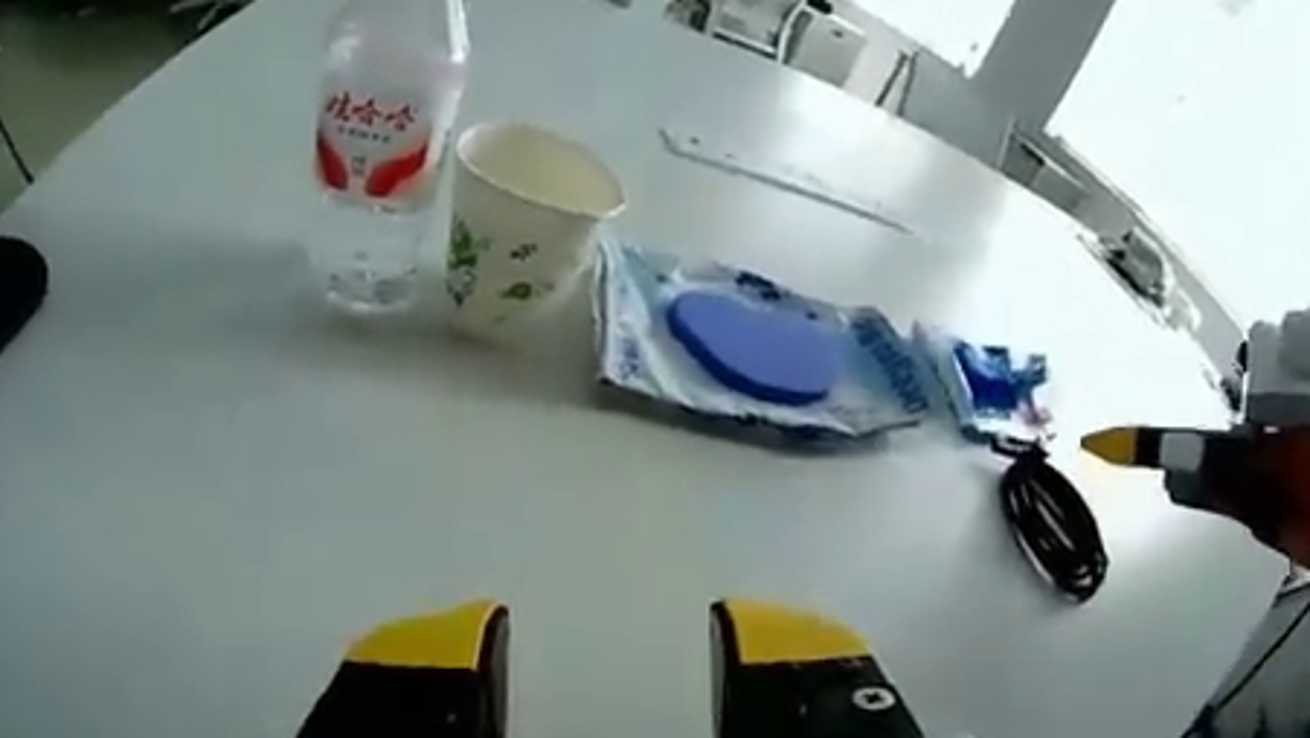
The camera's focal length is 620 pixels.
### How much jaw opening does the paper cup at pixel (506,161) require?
About 5.7 centimeters.

